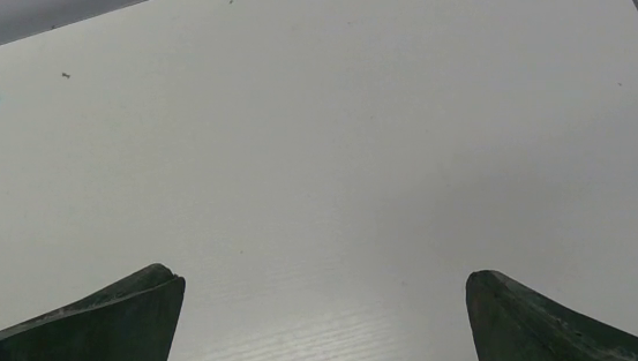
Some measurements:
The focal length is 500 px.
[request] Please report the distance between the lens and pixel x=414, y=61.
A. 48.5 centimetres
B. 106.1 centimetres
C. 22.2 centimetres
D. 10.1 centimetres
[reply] A
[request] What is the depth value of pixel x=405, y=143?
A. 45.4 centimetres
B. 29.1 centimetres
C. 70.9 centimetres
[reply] A
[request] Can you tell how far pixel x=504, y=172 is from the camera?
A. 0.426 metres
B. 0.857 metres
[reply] A
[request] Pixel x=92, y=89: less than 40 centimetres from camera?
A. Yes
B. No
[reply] B
